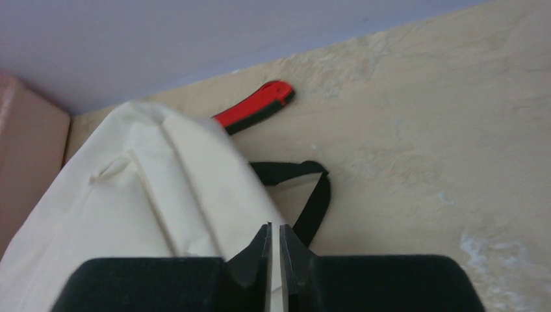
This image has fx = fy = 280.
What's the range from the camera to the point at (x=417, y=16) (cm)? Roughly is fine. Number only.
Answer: 33
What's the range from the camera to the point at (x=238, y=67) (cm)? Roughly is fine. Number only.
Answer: 42
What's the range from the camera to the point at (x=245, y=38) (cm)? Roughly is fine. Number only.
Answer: 38
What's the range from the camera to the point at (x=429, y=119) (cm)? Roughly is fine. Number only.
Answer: 28
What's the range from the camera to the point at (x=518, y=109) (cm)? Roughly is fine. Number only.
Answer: 25
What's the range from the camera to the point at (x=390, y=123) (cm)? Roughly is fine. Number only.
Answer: 29
